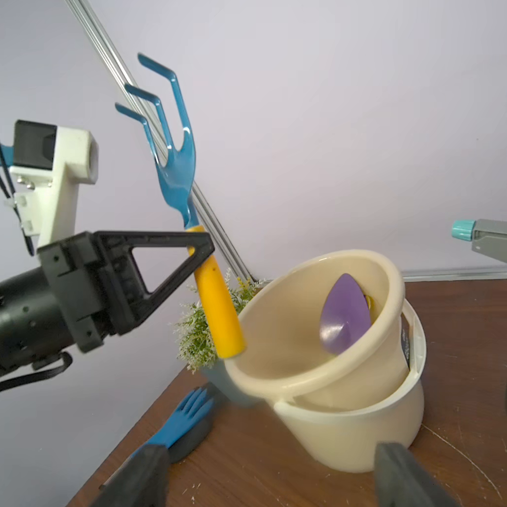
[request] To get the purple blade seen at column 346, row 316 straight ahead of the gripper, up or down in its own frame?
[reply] down
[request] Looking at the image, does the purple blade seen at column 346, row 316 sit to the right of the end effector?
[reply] yes
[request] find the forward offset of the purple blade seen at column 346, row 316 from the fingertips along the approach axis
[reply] 28.2 centimeters
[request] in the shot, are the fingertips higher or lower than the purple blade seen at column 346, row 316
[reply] lower
